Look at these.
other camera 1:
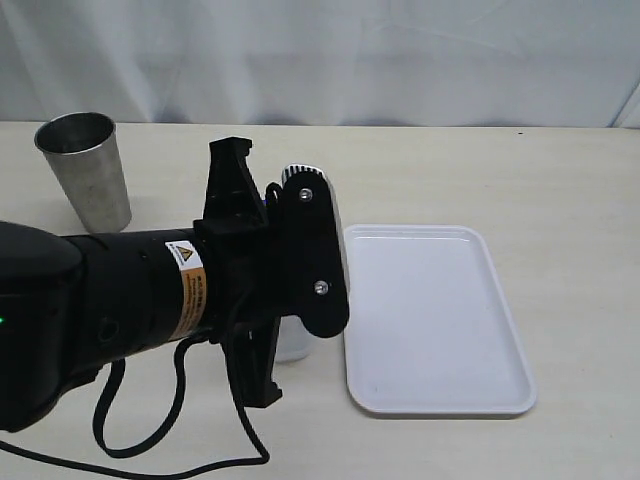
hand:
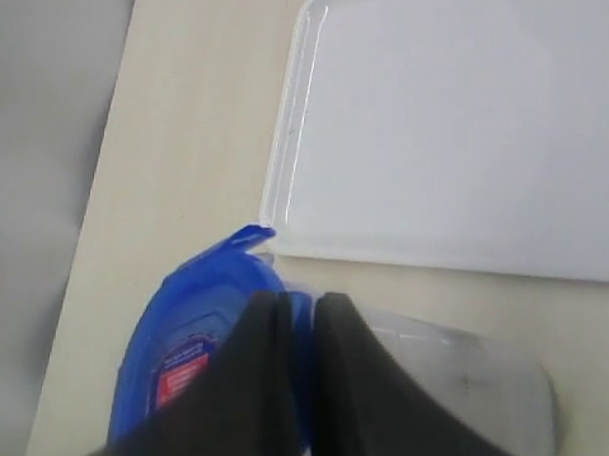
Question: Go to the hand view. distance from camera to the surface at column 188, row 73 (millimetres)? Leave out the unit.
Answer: 540

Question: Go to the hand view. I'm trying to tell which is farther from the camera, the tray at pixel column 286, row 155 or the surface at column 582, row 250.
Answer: tray at pixel column 286, row 155

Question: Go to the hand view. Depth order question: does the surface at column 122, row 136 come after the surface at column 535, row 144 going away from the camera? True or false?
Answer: true

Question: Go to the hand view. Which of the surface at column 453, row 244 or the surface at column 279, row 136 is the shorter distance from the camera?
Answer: surface at column 453, row 244

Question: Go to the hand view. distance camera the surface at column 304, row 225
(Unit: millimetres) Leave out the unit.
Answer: 402

